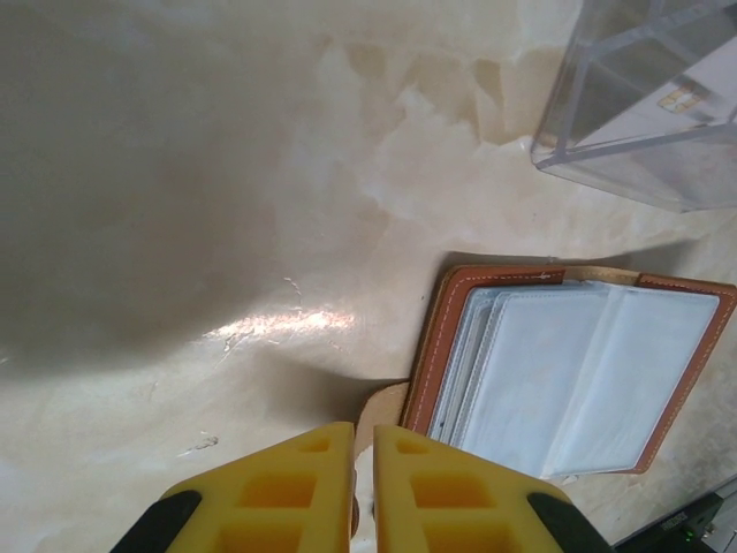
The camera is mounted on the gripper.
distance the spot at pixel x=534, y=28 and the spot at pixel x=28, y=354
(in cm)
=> 14.2 centimeters.
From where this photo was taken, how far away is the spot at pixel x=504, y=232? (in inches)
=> 5.7 inches.
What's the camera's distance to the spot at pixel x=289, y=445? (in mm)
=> 79 millimeters.
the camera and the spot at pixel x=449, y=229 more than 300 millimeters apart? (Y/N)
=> N.
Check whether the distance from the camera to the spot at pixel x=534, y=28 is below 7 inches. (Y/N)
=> Y.
